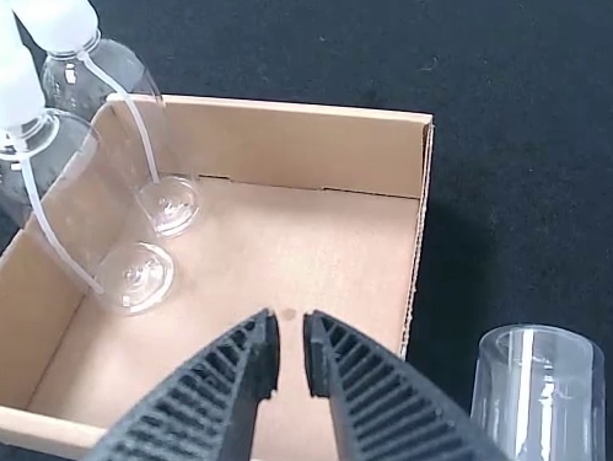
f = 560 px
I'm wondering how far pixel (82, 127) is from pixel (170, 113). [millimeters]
64 mm
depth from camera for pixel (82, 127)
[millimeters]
200 mm
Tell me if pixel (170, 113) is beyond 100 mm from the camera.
Yes
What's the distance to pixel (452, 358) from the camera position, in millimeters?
220 mm
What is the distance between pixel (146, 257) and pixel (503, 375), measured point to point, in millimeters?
162 mm
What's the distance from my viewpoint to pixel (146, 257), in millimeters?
259 mm
